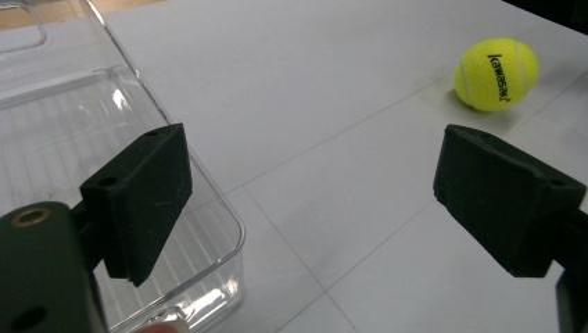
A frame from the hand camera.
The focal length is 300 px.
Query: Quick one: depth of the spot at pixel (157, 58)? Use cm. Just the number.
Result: 30.0
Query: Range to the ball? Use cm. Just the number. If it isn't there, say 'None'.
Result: 26.1
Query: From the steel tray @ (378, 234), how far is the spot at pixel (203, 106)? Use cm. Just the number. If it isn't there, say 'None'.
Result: None
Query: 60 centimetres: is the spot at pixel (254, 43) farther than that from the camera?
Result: Nope.
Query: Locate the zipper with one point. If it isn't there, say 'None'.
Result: None
